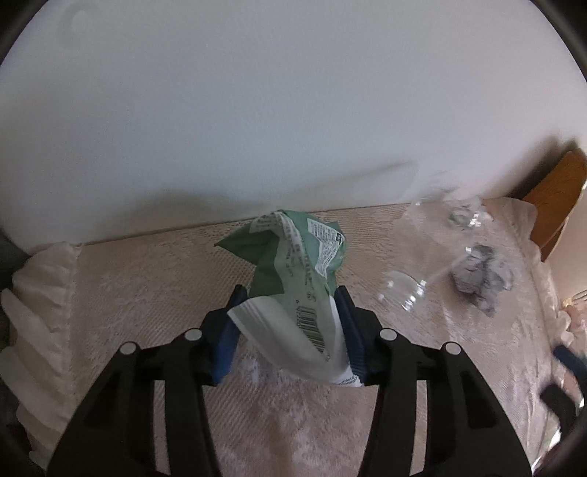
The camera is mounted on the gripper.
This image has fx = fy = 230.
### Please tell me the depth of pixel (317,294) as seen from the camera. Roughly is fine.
Looking through the camera, pixel (317,294) is about 0.08 m away.

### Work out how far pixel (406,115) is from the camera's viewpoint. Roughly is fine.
From the viewpoint of this photo, pixel (406,115) is 0.11 m away.

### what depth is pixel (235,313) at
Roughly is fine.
From where the picture was taken, pixel (235,313) is about 0.08 m away.

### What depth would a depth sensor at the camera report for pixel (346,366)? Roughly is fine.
In camera coordinates, pixel (346,366) has a depth of 0.07 m.

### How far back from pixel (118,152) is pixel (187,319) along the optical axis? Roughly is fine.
Pixel (187,319) is farther from the camera than pixel (118,152) by 0.03 m.

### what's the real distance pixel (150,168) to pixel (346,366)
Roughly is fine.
From pixel (150,168) to pixel (346,366) it is 0.14 m.

